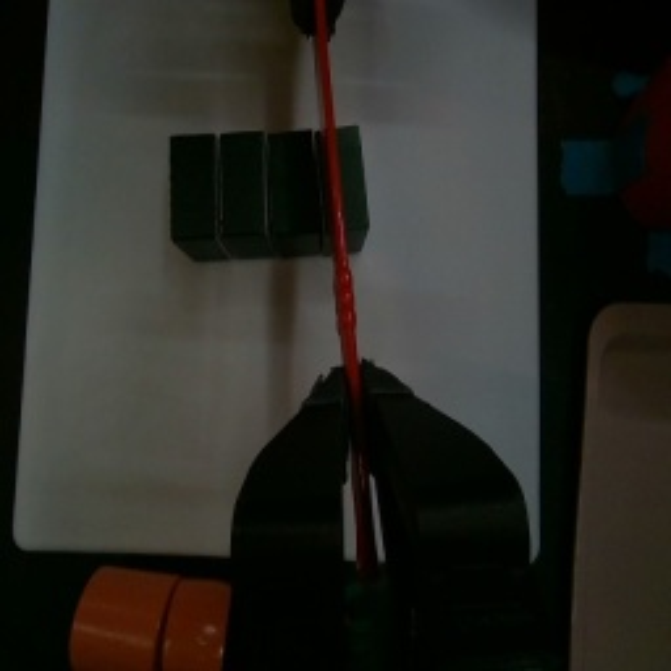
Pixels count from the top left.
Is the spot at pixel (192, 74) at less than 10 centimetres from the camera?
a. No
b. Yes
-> a.
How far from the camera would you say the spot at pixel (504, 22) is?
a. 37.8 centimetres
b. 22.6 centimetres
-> b.
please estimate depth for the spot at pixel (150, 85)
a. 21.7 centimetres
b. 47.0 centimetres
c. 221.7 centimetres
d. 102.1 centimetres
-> a.
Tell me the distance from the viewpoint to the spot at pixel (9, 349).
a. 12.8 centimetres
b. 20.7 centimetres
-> b.
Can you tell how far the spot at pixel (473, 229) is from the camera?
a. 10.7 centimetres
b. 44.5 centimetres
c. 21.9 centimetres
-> c.
